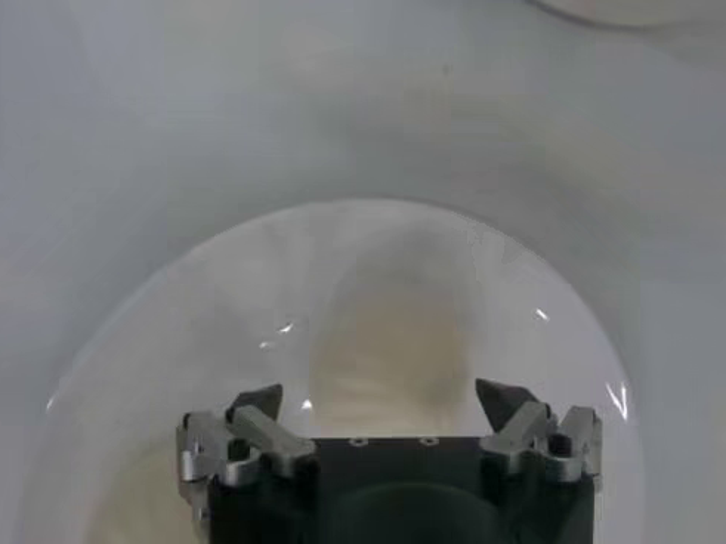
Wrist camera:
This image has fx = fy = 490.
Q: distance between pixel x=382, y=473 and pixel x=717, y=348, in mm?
It comes to 279mm.
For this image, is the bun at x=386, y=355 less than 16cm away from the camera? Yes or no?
no
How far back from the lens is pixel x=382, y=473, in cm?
It's roughly 14.4cm from the lens.
